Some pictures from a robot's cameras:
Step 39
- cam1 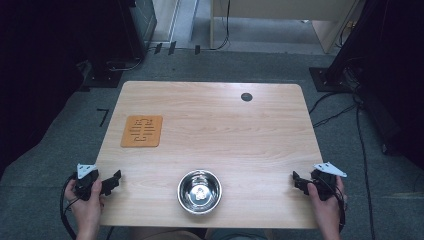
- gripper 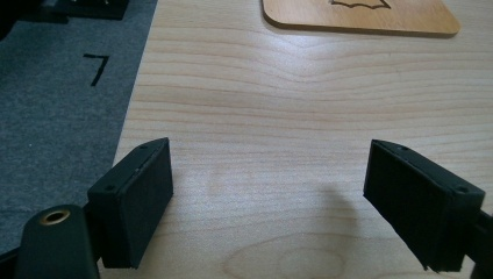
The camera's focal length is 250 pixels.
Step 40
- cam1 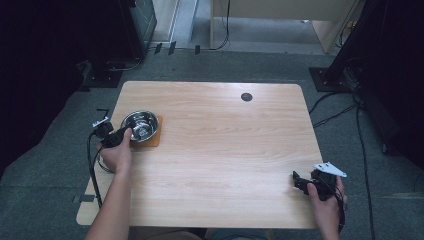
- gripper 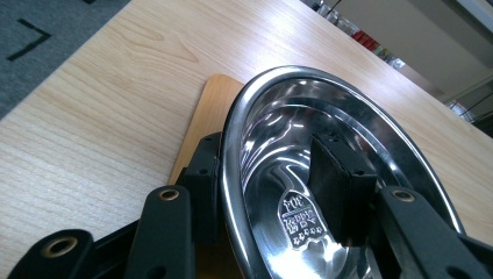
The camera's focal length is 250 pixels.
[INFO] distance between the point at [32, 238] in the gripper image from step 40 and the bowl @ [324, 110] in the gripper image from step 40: 6.1 inches
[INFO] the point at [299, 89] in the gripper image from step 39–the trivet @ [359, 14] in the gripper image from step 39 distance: 3.3 inches
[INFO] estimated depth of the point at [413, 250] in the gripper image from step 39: 2.8 inches
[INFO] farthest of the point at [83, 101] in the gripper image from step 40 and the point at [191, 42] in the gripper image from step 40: the point at [191, 42] in the gripper image from step 40
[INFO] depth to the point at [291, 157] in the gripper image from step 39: 4.5 inches
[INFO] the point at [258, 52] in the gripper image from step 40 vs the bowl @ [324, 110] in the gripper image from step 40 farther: the point at [258, 52] in the gripper image from step 40
